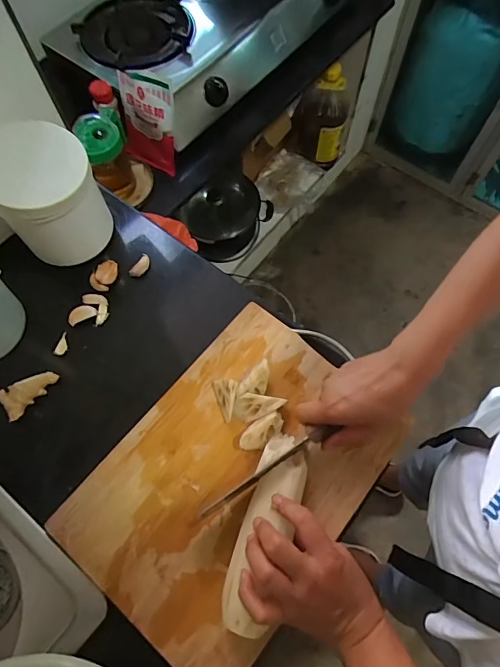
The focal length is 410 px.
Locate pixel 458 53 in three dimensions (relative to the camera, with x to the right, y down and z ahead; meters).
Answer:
(0.632, -0.851, 1.255)

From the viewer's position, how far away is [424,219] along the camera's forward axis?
1576 mm

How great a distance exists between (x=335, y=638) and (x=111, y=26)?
39.81 inches

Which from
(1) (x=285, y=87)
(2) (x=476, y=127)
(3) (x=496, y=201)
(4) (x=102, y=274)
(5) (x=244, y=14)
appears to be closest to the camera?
(4) (x=102, y=274)

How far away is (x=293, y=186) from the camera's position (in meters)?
1.339

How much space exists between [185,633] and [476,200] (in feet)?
5.570

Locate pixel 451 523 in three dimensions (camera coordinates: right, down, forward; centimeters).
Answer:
(18.6, 17.5, 38.1)

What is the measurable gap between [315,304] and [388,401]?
1.033 m

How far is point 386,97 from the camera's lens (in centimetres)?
151.6

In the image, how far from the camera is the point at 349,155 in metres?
1.539

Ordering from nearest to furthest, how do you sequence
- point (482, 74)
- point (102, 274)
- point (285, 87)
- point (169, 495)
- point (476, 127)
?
point (169, 495) → point (102, 274) → point (285, 87) → point (482, 74) → point (476, 127)

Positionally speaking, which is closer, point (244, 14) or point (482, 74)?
point (244, 14)

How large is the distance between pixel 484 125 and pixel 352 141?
418 mm

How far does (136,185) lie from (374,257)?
0.952 meters

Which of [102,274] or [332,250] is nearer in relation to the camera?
[102,274]

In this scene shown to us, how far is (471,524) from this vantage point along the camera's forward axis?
1.152 ft

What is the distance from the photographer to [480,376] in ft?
4.389

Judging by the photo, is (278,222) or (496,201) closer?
(278,222)

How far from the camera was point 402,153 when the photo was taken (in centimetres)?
156.8

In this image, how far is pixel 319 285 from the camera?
1.415 meters

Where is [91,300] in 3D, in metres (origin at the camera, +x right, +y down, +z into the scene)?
(-0.202, -0.042, 0.527)

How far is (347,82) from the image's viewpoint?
1193 millimetres

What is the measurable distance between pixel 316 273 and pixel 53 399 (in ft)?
3.563
